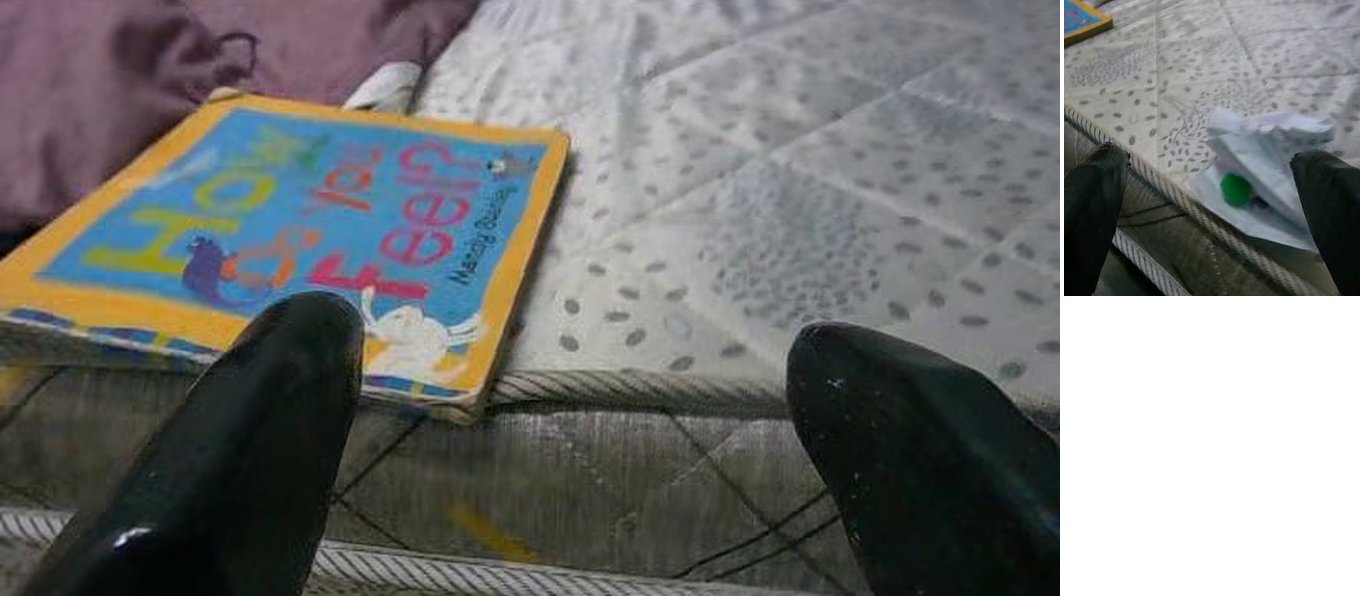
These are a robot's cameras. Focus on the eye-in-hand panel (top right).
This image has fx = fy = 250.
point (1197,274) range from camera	6 inches
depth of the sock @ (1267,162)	6 inches
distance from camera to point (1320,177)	3 inches
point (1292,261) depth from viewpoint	5 inches
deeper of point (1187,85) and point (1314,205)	point (1187,85)
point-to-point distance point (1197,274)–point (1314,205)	4 inches
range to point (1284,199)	6 inches
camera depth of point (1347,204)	3 inches
